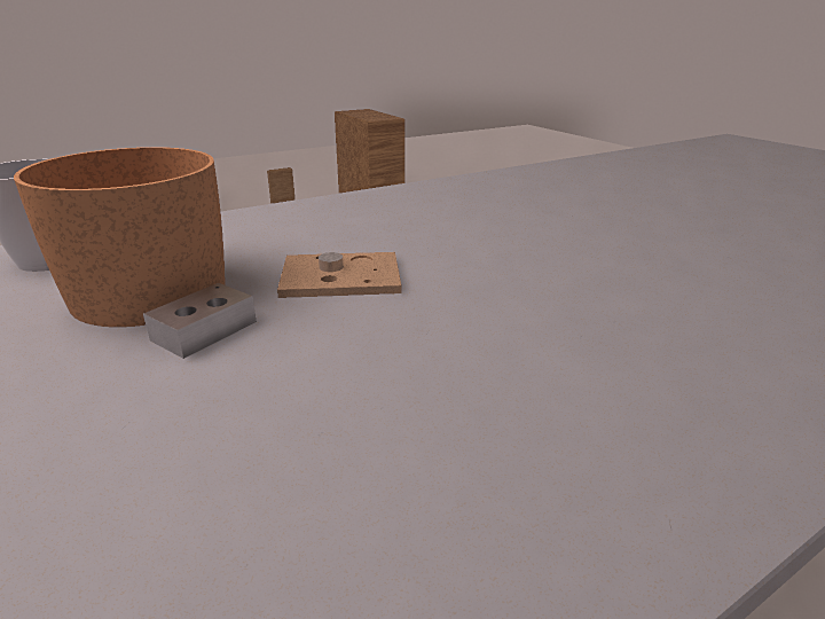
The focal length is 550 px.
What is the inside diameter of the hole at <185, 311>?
20 mm
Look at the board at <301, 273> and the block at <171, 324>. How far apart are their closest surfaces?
50 mm
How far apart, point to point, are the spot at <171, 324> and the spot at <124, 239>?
92 mm
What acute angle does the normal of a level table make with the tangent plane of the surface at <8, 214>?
3°
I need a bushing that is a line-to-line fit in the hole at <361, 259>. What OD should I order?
27 mm
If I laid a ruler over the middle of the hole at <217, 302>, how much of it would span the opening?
19 mm
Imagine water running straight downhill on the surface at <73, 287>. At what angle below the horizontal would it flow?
85°
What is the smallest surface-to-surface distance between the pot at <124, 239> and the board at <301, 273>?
63 mm
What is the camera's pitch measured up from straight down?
62°
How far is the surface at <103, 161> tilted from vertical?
0°
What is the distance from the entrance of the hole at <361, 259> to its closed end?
3 mm
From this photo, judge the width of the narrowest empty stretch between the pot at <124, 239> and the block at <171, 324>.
14 mm
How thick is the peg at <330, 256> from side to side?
29 mm
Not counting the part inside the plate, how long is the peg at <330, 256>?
13 mm
